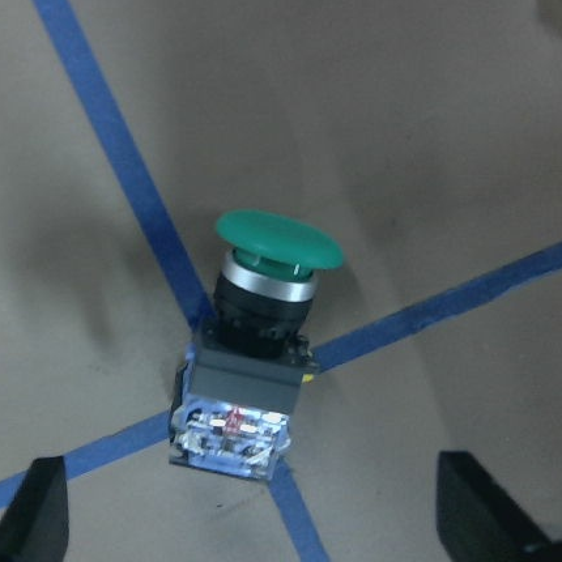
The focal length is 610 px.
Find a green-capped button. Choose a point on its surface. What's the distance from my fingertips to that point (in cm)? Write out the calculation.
Where the fingertips would meet: pixel (246, 467), depth ≈ 16.0 cm
Green-capped button: pixel (279, 247), depth ≈ 16.9 cm
Ahead = object depth − fingertip depth = 16.9 − 16.0 = 0.9 cm
Right of the fingertips ≈ 1.0 cm
Down from the fingertips ≈ -5.8 cm
Straight-line distance = √(ahead² + right² + down²) = √(0.9² + 1.0² + (-5.8)²) = 6.0 cm
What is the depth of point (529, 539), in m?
0.109
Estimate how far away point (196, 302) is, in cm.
20.7
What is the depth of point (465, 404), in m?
0.218
